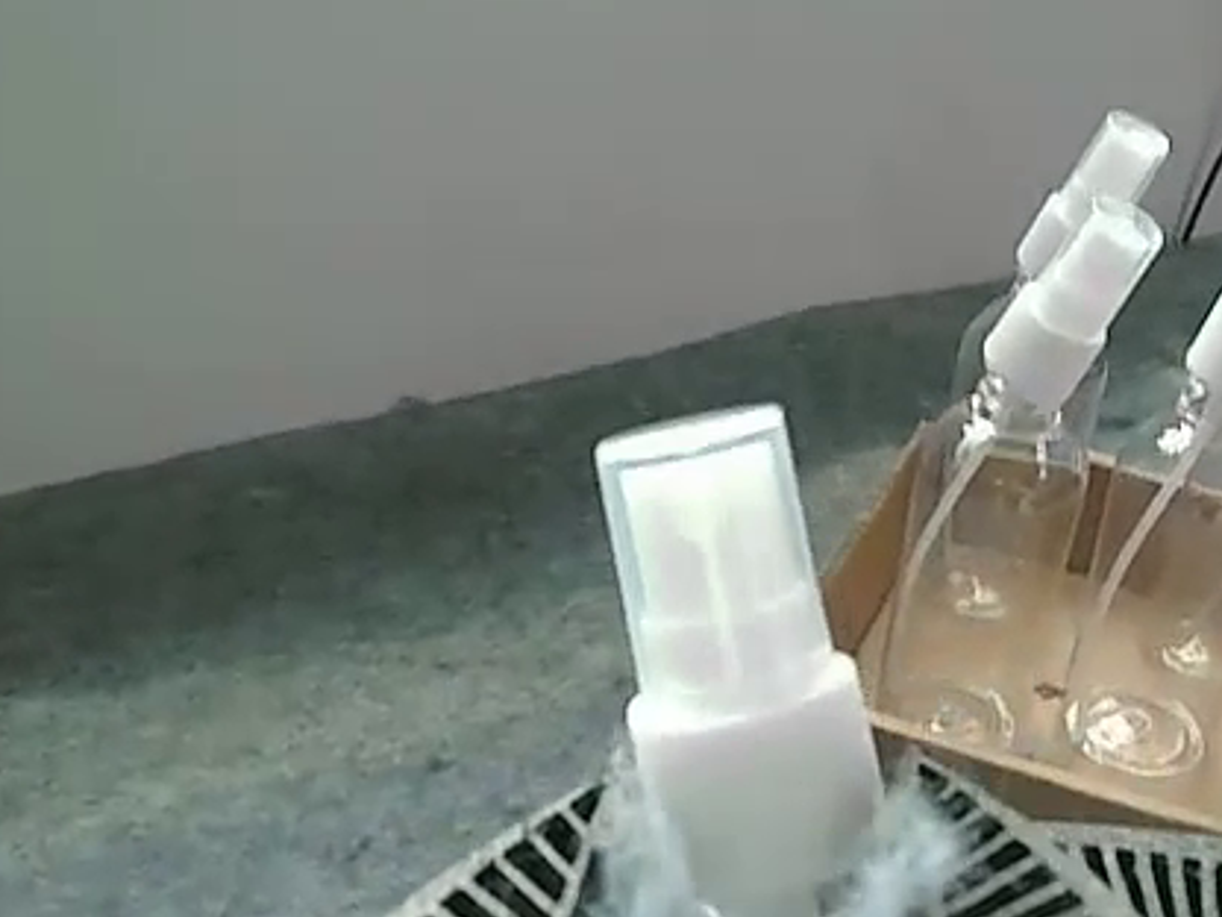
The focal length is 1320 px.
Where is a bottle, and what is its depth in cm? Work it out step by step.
Position in the image: (997, 483)
Opposite edges: (918, 444), (1086, 484)
Size in pixels = √((1086 - 918)² + (484 - 444)²) = 173 px
Physical size ≈ 4.2 cm
Distance from the camera = focal length × physical size / size in pixels = 1320 × 4.2 / 173 = 32.0 cm
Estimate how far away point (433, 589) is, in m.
0.408
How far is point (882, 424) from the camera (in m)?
0.509
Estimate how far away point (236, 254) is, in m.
0.436
